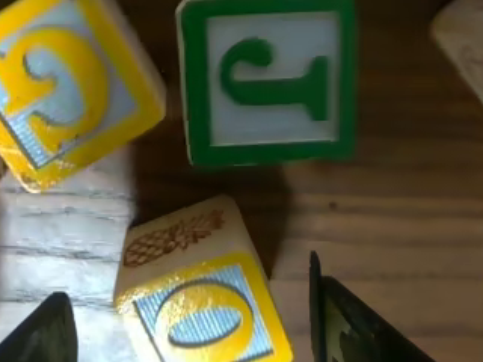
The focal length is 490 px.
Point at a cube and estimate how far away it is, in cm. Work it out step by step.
Pixel: (193, 302)
Edges: (128, 327), (265, 276)
Size in the image = √((265 − 128)² + (327 − 276)²) = 146 px
True size ≈ 2.9 cm
Depth = focal length × true size / size in the image = 490 × 2.9 / 146 = 9.7 cm
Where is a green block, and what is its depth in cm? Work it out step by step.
Pixel: (267, 42)
Edges: (183, 83), (354, 70)
Size in the image = √((354 − 183)² + (83 − 70)²) = 171 px
True size ≈ 3.0 cm
Depth = focal length × true size / size in the image = 490 × 3.0 / 171 = 8.6 cm
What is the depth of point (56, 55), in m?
0.08
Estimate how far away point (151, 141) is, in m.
0.12
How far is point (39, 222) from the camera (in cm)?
12.3
